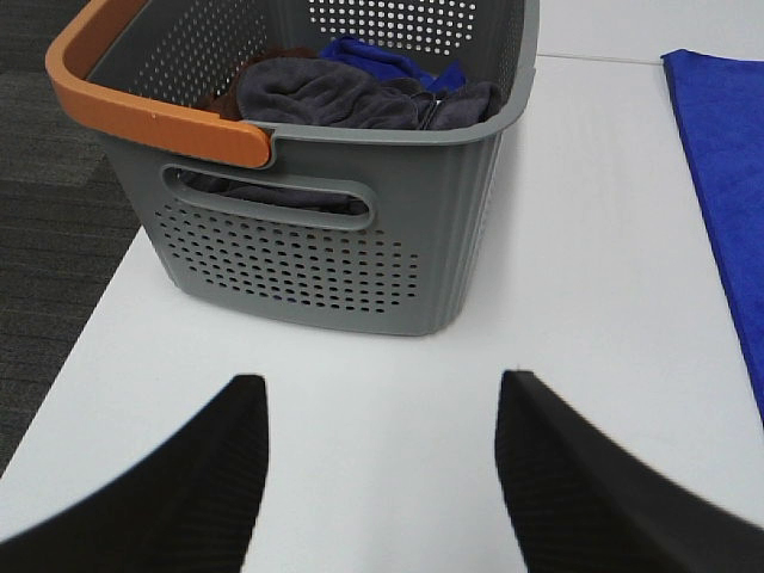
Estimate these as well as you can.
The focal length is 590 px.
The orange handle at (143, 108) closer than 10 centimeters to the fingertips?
No.
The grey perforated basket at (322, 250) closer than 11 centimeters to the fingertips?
No.
